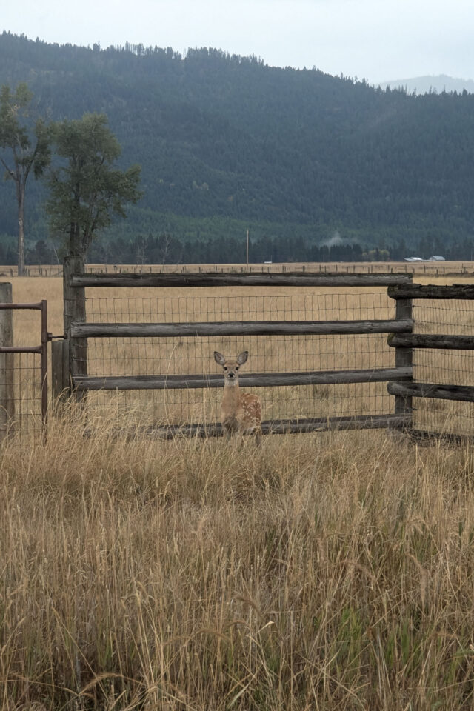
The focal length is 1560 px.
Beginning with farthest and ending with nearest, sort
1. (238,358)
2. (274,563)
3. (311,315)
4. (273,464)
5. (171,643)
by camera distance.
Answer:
(311,315) > (238,358) > (273,464) > (274,563) > (171,643)

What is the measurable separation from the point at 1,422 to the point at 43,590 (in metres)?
8.19

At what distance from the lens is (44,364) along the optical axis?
14.3m

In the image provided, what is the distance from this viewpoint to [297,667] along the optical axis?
218 inches

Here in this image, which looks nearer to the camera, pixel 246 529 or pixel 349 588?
pixel 349 588

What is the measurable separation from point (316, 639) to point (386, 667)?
27cm

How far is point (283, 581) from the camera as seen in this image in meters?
7.02

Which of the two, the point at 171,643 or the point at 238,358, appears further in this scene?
the point at 238,358

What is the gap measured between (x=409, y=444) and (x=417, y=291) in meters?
1.52

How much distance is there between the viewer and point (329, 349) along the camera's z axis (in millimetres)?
28953

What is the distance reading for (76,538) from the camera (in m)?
7.84

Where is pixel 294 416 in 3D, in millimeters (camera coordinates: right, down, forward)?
(623, 664, 16984)

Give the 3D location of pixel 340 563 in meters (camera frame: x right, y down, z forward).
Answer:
(0.42, 0.85, 6.40)

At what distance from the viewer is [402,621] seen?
5.83 m

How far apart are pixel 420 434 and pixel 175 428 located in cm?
250

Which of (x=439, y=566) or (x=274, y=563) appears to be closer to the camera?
(x=439, y=566)

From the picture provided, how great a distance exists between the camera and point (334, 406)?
19672 mm

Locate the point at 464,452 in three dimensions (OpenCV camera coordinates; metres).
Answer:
(1.75, 0.74, 12.05)

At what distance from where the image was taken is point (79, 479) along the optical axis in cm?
1066

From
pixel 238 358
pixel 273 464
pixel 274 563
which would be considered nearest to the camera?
pixel 274 563

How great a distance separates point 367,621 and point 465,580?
0.64 metres

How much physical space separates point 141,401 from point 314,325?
4.65 metres

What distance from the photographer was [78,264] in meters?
14.9
